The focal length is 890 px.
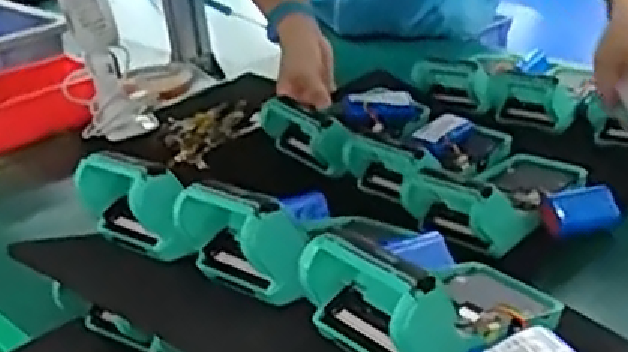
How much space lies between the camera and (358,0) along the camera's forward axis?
4.303 feet

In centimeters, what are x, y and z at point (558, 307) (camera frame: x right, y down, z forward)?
(15.1, 8.1, 54.2)

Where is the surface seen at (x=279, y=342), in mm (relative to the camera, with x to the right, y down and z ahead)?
(-19, 91, 487)

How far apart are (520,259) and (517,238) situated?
0.017 m

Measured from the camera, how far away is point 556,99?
93.0 centimetres

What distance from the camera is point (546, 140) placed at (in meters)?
0.977

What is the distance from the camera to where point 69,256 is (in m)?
0.627

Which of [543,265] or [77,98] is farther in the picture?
[77,98]

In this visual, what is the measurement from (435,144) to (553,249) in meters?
0.168

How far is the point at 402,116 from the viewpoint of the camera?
0.896 metres

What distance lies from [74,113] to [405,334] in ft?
2.399

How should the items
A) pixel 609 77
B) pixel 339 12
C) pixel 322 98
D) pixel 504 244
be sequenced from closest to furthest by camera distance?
pixel 504 244 → pixel 609 77 → pixel 322 98 → pixel 339 12

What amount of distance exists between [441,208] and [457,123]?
0.549 feet

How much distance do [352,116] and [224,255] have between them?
361 mm

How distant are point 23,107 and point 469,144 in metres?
0.531

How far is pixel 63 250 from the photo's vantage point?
0.640 meters

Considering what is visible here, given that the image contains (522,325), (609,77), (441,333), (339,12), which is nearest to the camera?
(441,333)

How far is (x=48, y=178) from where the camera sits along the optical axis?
0.964m

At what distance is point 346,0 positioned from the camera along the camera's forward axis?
1.319 metres

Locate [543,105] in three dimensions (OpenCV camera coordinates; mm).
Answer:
(240, -73, 932)

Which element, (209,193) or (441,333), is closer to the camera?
(441,333)

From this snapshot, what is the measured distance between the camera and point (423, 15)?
1.269m

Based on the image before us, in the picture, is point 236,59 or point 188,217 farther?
point 236,59
